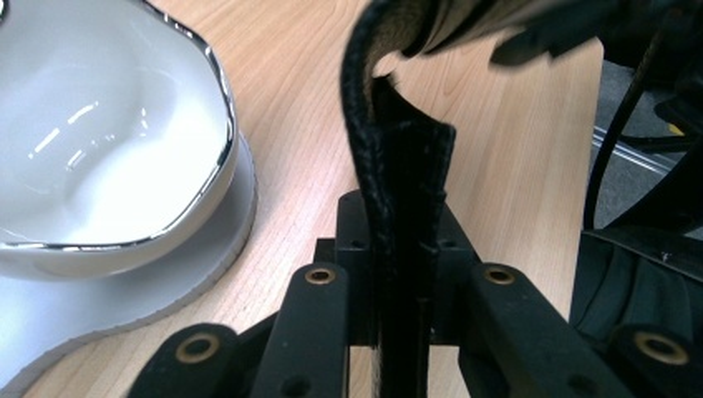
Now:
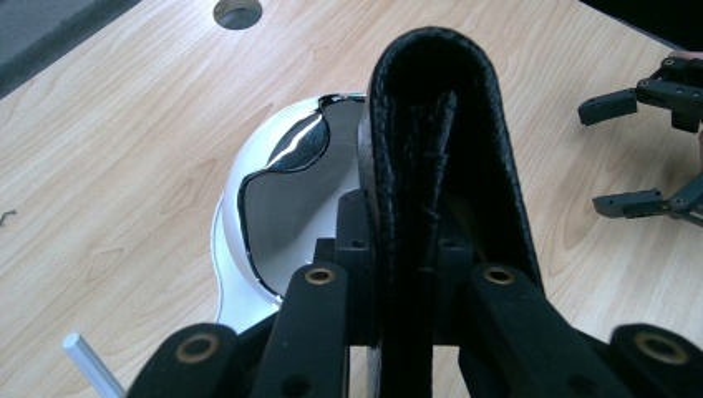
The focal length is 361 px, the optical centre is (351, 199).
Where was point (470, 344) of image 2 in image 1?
on the gripper
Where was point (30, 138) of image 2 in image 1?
out of view
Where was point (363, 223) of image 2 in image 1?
on the gripper
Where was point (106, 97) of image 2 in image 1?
out of view
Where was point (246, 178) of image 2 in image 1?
out of view
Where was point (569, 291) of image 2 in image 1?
hidden
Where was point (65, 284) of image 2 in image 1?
out of view
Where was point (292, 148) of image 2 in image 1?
out of view
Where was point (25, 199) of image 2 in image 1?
out of view
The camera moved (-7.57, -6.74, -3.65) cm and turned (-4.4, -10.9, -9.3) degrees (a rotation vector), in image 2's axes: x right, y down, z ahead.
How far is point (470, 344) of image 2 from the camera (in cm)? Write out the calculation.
Match in image 1: it moves with the camera, so can't triangulate
Depth by eye ≈ 7.4 cm
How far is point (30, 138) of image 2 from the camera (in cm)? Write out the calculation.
Match in image 1: out of view, so can't triangulate
Depth by eye ≈ 30.1 cm
